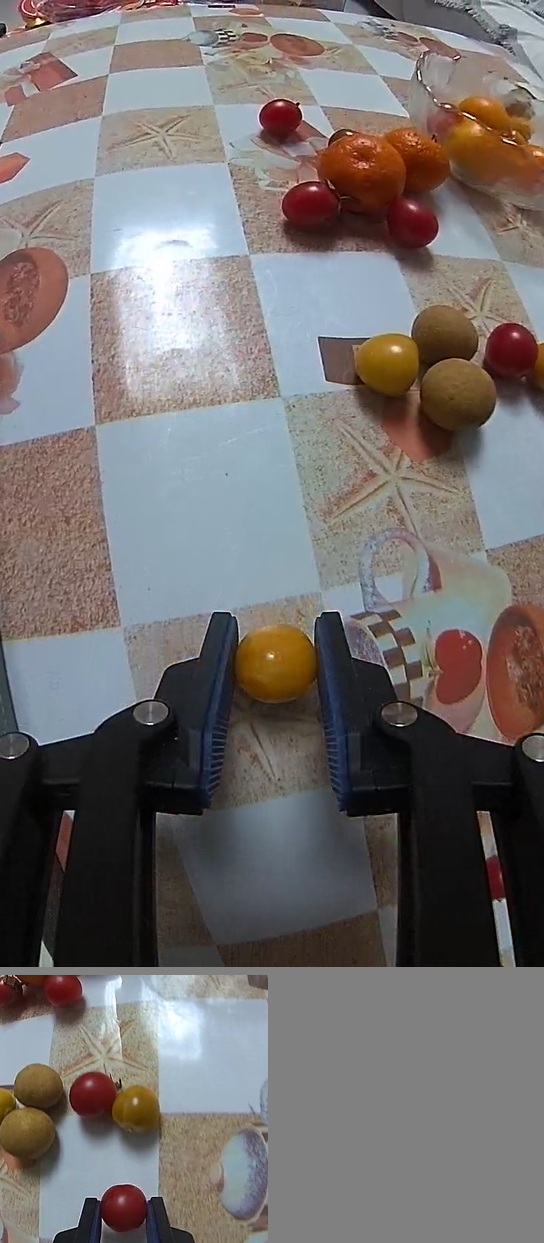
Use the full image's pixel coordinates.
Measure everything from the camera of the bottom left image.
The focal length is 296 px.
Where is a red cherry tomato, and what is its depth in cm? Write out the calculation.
Position in the image: (124, 1207)
Edge pixels: (123, 1184), (123, 1232)
Apparent size = 1232 - 1184 = 48 px
Physical size ~ 2.0 cm
Depth = focal length * physical size / apparent size = 296 * 2.0 / 48 = 12.3 cm
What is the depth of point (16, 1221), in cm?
15.2
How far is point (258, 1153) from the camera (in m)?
0.13
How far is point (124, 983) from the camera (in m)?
0.16
